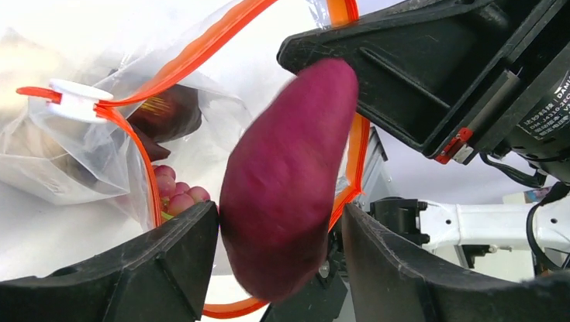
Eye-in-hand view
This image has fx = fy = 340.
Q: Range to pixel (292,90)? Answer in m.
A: Looks like 0.126 m.
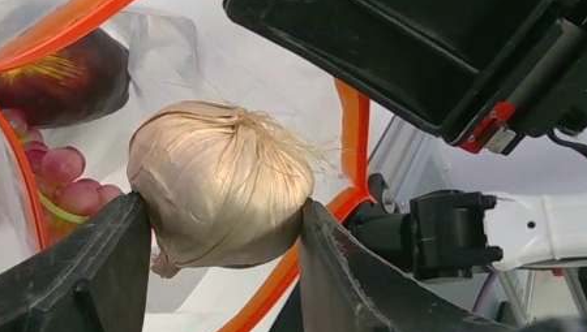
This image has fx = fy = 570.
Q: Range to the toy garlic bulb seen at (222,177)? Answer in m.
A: Looks like 0.131 m.
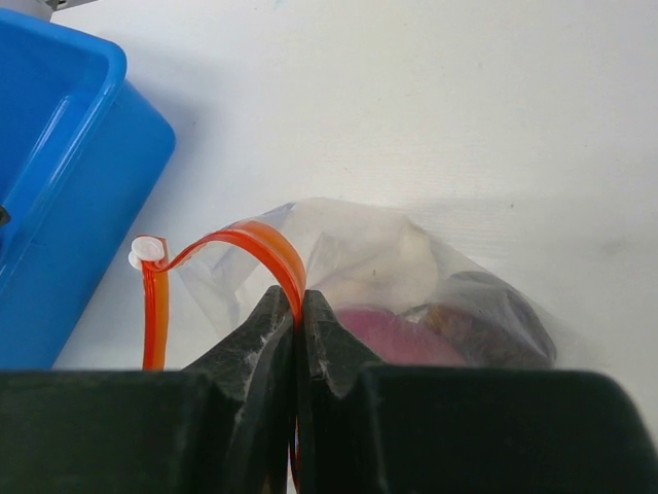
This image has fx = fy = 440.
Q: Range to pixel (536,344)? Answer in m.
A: Looks like 0.314 m.
